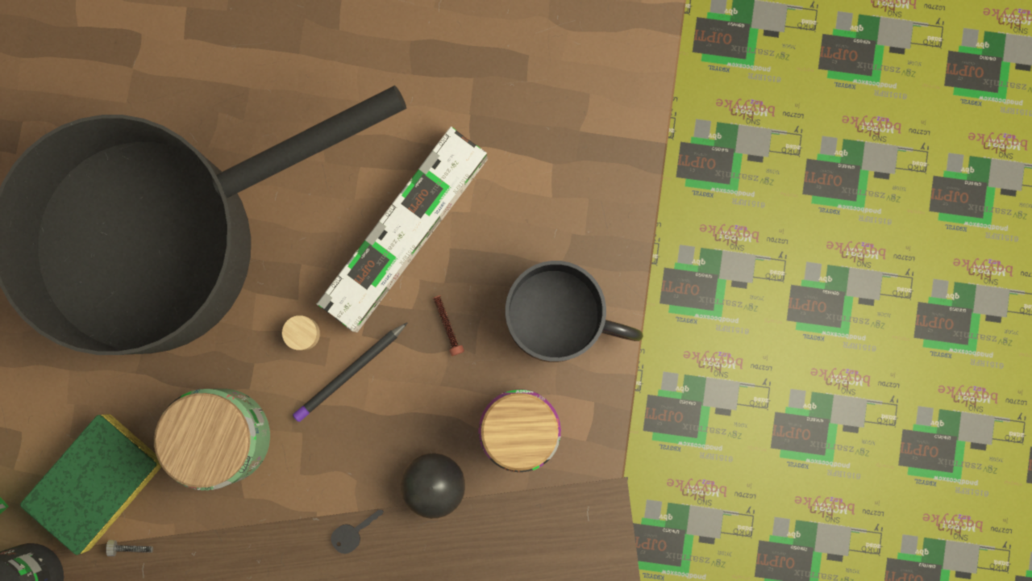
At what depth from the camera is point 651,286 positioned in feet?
7.681

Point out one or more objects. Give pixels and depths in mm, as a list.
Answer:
- ball (433, 486): 1334 mm
- cylinder (301, 332): 1377 mm

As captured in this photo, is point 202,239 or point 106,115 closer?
point 106,115

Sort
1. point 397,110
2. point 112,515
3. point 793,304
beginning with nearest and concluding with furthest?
point 397,110
point 112,515
point 793,304

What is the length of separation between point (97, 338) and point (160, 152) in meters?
0.176

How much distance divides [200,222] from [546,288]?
0.316m

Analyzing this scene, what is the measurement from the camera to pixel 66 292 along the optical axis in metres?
1.398

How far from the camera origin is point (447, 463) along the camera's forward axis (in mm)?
1349

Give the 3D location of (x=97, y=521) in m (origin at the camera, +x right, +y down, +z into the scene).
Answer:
(-0.364, 0.200, 1.354)

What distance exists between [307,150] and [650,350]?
44.77 inches

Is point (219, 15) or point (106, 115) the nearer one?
point (106, 115)

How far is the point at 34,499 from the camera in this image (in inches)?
53.35

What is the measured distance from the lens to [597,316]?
1.392 metres

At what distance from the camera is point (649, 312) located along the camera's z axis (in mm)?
2339

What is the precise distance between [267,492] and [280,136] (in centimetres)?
32.0

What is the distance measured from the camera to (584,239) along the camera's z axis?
55.27 inches

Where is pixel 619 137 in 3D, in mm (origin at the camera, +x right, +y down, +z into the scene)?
(94, -138, 1409)

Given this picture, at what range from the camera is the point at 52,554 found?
1.379 metres
